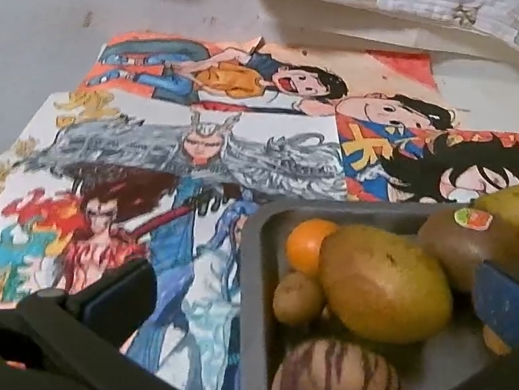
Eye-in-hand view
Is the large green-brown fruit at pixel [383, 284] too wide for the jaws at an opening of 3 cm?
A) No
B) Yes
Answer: B) Yes
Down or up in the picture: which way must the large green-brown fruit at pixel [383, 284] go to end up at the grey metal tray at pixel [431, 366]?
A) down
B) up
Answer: A) down
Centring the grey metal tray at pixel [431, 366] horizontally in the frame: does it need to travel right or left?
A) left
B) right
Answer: A) left
